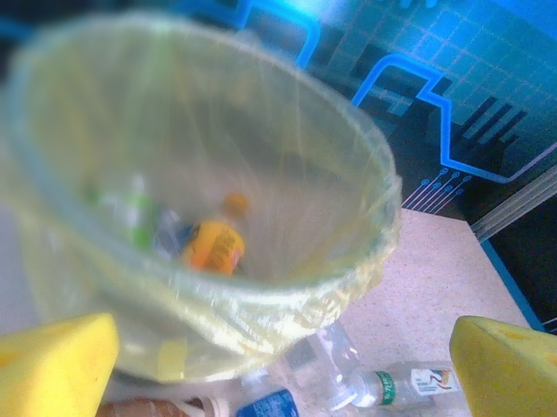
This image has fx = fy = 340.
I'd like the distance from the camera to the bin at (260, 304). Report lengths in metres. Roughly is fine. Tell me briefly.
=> The camera is 0.16 meters from the bin at (260, 304).
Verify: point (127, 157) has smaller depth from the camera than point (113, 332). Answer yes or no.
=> No.
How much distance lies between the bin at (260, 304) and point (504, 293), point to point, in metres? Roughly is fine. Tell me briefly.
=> Looks like 0.79 meters.
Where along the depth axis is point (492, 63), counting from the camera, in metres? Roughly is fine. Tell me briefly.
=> Depth: 0.53 meters.
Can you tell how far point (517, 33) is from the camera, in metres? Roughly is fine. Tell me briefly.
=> 0.50 meters.
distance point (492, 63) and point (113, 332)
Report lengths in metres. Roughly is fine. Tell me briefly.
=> It comes to 0.64 meters.
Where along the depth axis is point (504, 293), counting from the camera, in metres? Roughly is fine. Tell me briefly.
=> Maybe 0.75 meters.
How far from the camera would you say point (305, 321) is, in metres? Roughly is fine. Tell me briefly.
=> Point (305, 321) sits about 0.17 meters away.
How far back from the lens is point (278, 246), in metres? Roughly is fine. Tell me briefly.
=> Looks like 0.40 meters.
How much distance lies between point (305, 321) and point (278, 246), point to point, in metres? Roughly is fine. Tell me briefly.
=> Looks like 0.24 meters.
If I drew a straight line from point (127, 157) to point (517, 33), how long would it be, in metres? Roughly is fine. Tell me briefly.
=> 0.57 meters
